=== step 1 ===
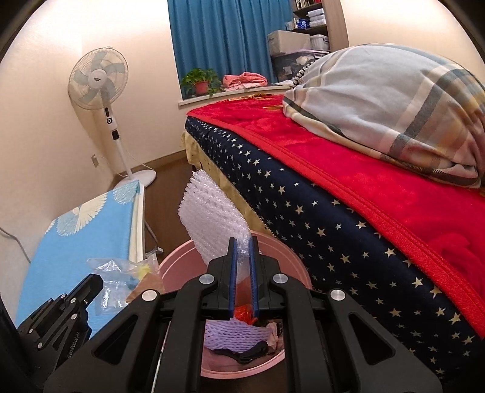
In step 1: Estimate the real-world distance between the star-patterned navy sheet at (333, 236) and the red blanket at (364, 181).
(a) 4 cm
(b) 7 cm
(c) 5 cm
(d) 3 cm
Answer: (b) 7 cm
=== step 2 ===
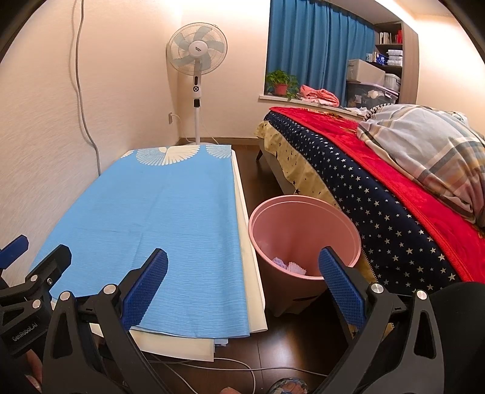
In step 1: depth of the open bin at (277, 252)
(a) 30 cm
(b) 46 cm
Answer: (a) 30 cm
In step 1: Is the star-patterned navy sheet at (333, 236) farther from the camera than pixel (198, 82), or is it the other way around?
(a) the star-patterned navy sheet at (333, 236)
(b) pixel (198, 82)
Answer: (b) pixel (198, 82)
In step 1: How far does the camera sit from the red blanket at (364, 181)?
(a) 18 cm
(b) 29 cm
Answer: (a) 18 cm
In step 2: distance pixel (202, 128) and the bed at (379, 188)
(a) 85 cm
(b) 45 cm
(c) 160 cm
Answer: (c) 160 cm
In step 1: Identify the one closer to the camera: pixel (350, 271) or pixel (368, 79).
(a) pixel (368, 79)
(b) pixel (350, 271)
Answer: (b) pixel (350, 271)
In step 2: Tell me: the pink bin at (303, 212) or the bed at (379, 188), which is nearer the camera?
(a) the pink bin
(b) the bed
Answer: (b) the bed
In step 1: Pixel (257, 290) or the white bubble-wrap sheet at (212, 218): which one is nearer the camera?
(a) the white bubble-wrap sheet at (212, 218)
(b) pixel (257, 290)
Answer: (b) pixel (257, 290)
